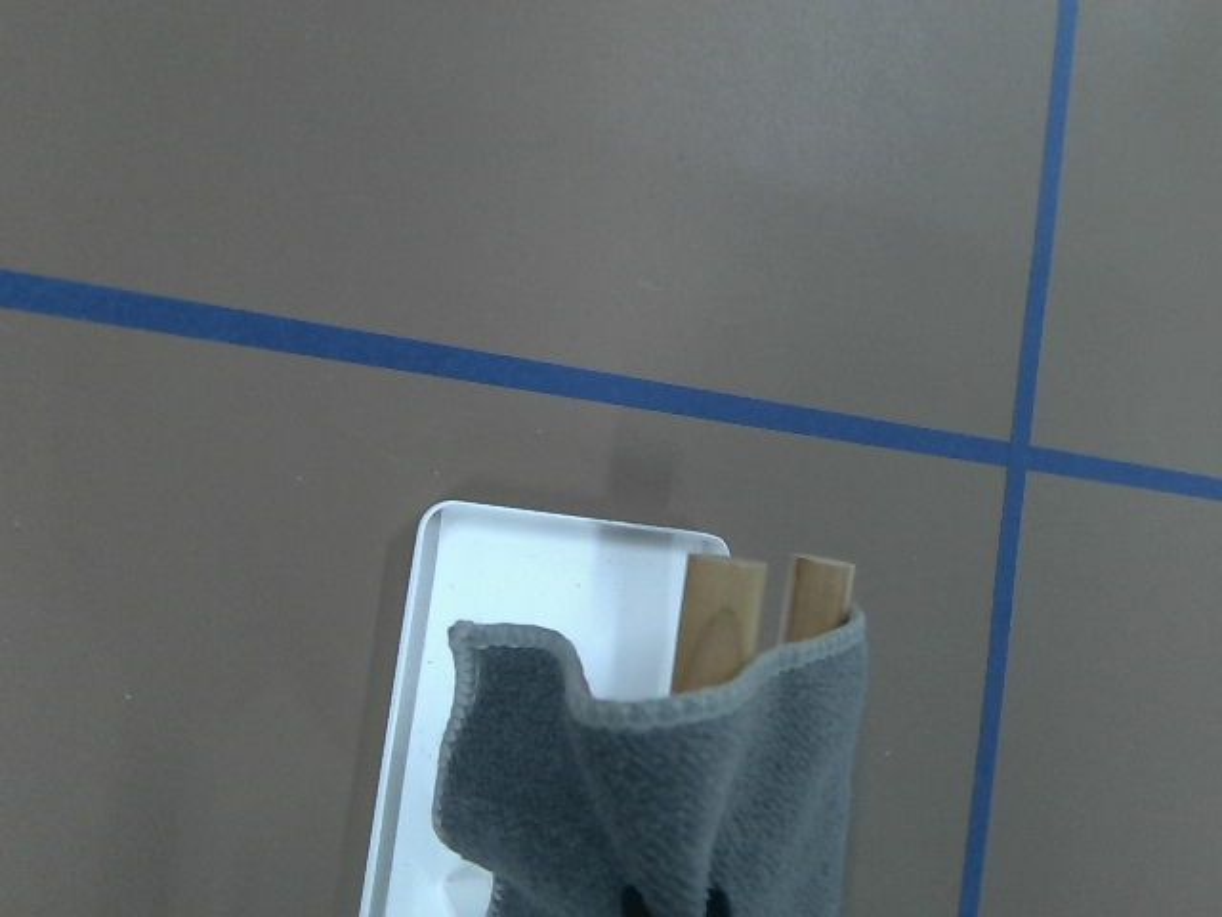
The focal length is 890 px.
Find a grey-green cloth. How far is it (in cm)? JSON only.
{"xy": [600, 807], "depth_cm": 12.4}
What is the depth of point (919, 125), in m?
0.336
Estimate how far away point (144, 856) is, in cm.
24.7
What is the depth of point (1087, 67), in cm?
36.7
